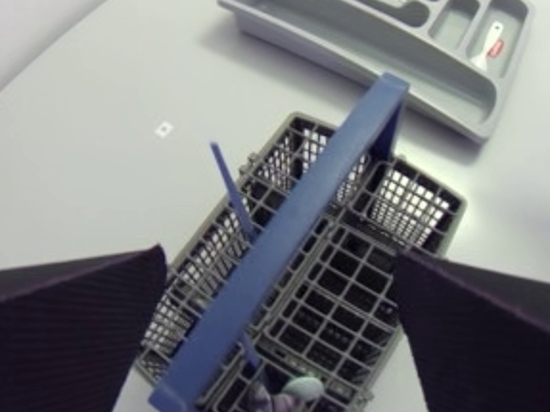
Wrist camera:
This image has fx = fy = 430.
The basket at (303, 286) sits 10.7 in from the camera.
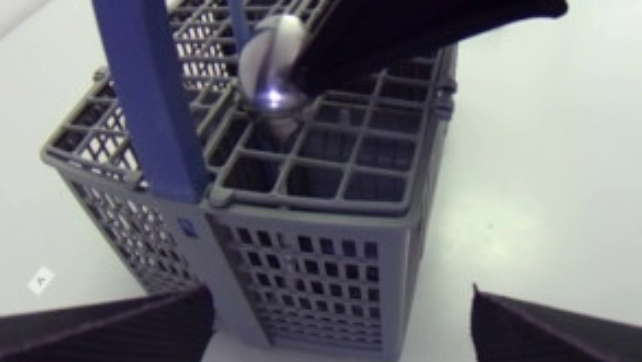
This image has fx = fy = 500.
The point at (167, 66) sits 4.9 in from the camera.
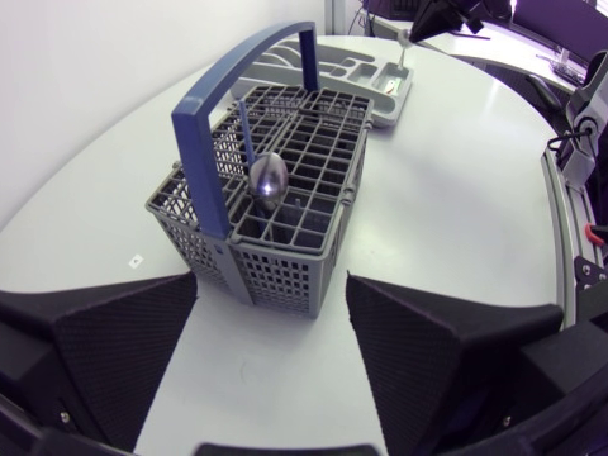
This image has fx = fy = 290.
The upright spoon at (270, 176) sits 7.2 in from the camera.
